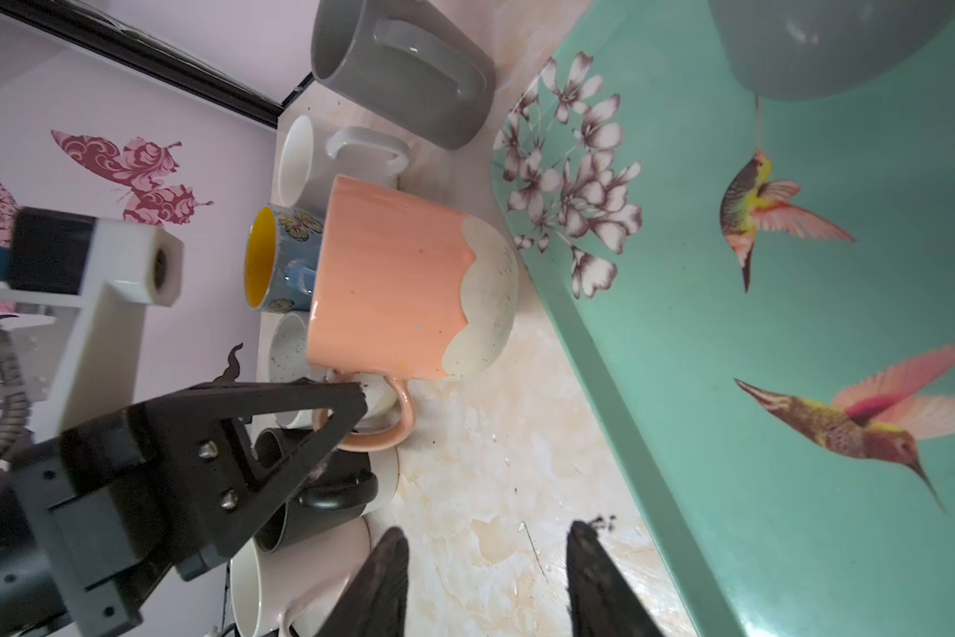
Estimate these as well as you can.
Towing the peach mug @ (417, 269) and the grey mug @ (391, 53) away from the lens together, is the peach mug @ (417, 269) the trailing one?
Yes
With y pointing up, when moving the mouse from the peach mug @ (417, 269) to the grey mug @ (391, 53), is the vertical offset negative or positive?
Positive
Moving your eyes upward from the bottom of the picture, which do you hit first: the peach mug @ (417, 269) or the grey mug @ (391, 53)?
The peach mug
